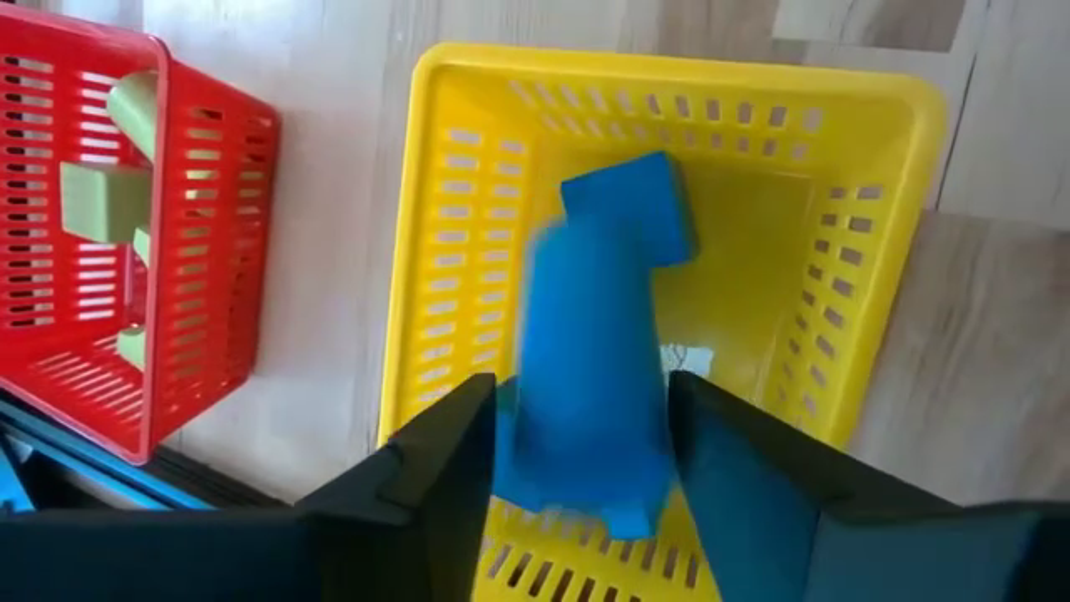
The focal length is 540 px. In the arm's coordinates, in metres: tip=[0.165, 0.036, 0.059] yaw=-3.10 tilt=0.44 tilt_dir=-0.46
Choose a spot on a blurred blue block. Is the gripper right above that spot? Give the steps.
Blurred blue block: pixel (585, 393)
Where the gripper would land: (588, 400)
Offset right in the image: about 0.003 m
Offset up in the image: about 0.005 m
Image right, in the arm's axes = (cos(yaw), sin(yaw)) = (cos(-3.10), sin(-3.10)) = (-0.999, -0.042)
Image up, in the arm's axes = (-sin(yaw), cos(yaw)) = (0.042, -0.999)
Move = offset right * image right + offset up * image up = 0.003 * (-0.999, -0.042) + 0.005 * (0.042, -0.999) = (-0.003, -0.005) m
Goal = tip + move = (0.165, 0.036) + (-0.003, -0.005) = (0.162, 0.031) m
Distance to move = sqrt((-0.003)^2 + (-0.005)^2) = 0.006 m
Lined up (within 0.02 m)? 0.006 < 0.02, so yes
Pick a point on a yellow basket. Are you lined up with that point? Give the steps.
Yellow basket: pixel (870, 201)
Where the gripper would land: (588, 400)
Offset right in the image: about 0.053 m
Offset up in the image: about 0.040 m
Image right, in the arm's axes = (cos(yaw), sin(yaw)) = (cos(-3.10), sin(-3.10)) = (-0.999, -0.042)
Image up, in the arm's axes = (-sin(yaw), cos(yaw)) = (0.042, -0.999)
Move = offset right * image right + offset up * image up = 0.053 * (-0.999, -0.042) + 0.040 * (0.042, -0.999) = (-0.051, -0.042) m
Goal = tip + move = (0.165, 0.036) + (-0.051, -0.042) = (0.114, -0.006) m
Distance to move = sqrt((-0.051)^2 + (-0.042)^2) = 0.066 m
Lined up (within 0.02 m)? 0.066 >= 0.02, so no
